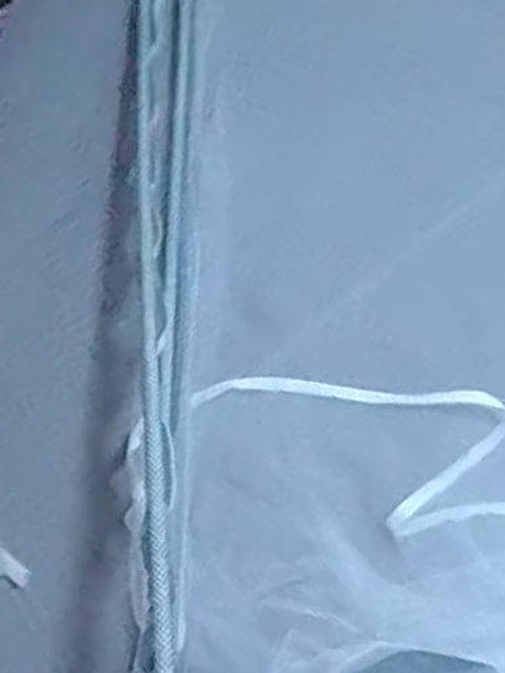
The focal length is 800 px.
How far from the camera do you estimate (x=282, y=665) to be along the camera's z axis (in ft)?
2.460

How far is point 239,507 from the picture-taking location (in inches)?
33.84

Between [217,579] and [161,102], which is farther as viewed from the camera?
[161,102]

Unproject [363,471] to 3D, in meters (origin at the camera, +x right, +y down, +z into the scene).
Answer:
(0.120, 0.150, 0.898)

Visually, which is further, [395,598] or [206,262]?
[206,262]

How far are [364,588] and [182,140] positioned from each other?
0.629 meters

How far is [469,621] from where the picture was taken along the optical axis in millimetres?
786

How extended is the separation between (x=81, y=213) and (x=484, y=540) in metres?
0.620

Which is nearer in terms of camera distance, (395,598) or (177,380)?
(395,598)

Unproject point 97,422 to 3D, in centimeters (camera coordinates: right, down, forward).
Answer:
(-17.7, 9.9, 90.0)

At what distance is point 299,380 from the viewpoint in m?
0.962

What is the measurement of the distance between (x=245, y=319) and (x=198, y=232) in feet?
0.448

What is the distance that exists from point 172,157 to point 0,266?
27.0 centimetres

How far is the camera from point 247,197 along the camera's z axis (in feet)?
3.599

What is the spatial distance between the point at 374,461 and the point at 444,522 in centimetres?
9.8

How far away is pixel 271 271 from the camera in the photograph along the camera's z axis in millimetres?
1045

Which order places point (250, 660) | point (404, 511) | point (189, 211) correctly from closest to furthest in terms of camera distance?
point (250, 660), point (404, 511), point (189, 211)

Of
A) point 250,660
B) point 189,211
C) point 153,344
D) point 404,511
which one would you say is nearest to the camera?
point 250,660

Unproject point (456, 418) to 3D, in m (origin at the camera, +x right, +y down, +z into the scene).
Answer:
(0.231, 0.095, 0.946)

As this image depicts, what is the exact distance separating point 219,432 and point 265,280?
0.225 m

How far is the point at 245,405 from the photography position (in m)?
0.934

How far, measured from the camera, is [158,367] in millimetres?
935

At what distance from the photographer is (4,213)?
105.6 cm
